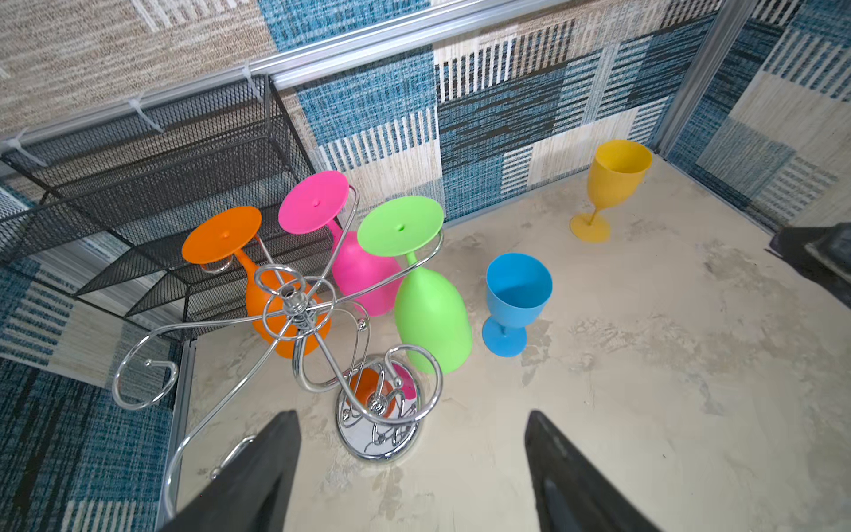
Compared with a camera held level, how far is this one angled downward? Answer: 54°.
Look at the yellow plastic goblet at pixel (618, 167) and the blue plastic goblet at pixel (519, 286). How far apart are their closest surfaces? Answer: 20 cm.
